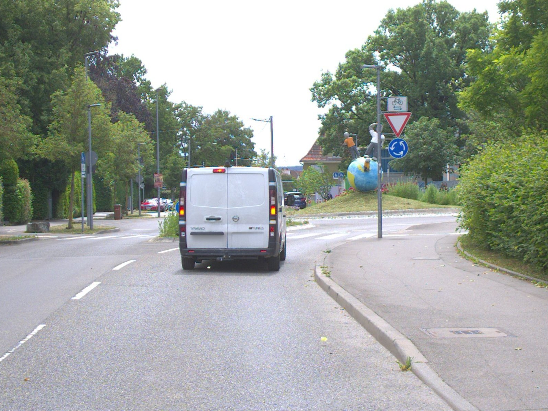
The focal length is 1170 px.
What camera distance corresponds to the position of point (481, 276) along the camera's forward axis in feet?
61.7

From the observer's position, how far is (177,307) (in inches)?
591

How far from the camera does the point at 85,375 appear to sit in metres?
9.58

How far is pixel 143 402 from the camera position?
8.40 metres

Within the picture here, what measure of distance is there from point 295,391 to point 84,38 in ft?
216

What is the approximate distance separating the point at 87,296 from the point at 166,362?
6.31 meters

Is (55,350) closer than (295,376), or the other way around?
(295,376)

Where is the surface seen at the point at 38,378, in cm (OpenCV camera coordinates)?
(-189, 138, 942)

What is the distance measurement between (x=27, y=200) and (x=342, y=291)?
4339 centimetres

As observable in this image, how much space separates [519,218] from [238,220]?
492 cm

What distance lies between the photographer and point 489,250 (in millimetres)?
24711

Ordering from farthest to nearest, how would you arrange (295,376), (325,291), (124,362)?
(325,291)
(124,362)
(295,376)

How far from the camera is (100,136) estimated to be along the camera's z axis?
49298 millimetres

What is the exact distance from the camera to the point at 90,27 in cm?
7239

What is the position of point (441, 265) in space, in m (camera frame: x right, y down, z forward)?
(3.10, 1.10, 21.75)

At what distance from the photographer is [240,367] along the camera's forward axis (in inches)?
404

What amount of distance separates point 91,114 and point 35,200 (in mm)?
10814

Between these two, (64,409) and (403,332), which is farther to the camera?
(403,332)

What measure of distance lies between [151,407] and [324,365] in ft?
7.97

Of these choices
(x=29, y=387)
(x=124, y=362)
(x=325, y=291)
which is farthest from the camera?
(x=325, y=291)

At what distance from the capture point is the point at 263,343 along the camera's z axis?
1164 centimetres

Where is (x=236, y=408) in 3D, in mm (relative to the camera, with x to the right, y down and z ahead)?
(-264, 1405, 8189)

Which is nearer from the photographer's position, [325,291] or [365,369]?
[365,369]
